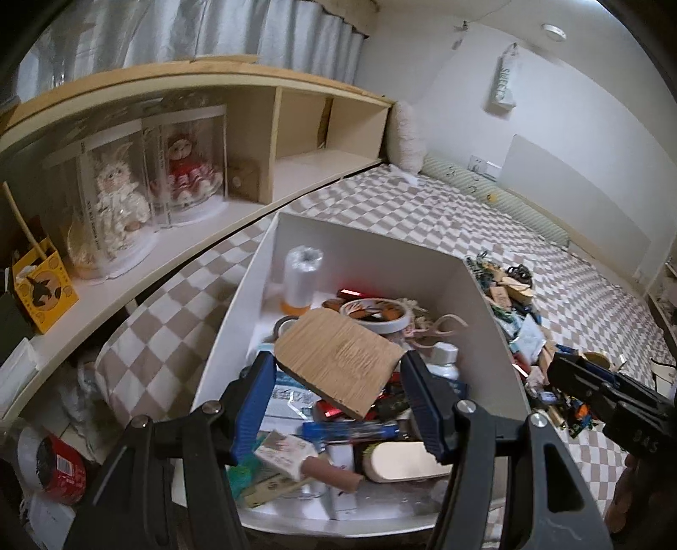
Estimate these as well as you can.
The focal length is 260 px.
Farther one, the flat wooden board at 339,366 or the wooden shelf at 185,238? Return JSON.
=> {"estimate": "wooden shelf"}
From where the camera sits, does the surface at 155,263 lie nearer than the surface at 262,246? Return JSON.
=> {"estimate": false}
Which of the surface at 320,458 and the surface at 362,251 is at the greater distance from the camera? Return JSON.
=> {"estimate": "surface at 362,251"}
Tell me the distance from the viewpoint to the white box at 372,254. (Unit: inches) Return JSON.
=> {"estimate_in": 13.3}
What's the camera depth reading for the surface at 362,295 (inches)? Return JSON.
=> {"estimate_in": 14.5}
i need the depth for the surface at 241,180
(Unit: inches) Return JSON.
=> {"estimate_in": 19.1}
